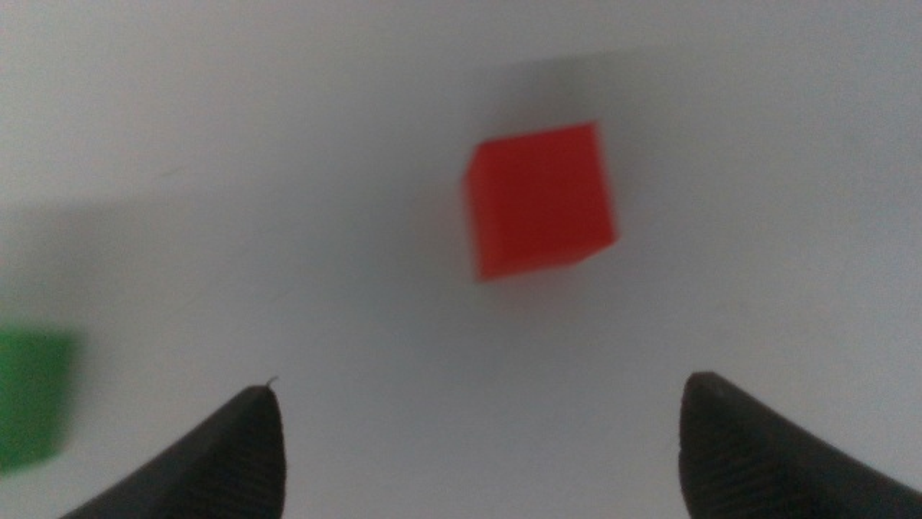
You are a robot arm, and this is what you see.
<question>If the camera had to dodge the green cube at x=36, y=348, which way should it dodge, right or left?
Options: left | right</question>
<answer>right</answer>
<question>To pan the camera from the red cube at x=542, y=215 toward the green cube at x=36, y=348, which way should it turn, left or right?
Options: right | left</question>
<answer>left</answer>
